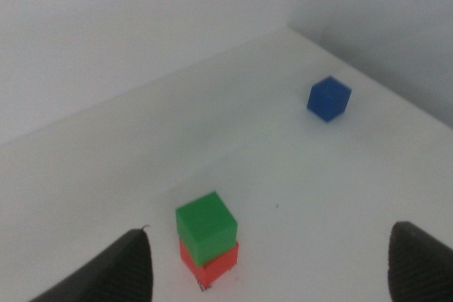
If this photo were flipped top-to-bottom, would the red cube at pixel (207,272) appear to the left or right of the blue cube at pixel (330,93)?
Left

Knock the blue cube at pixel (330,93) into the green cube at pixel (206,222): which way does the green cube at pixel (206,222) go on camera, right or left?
Left

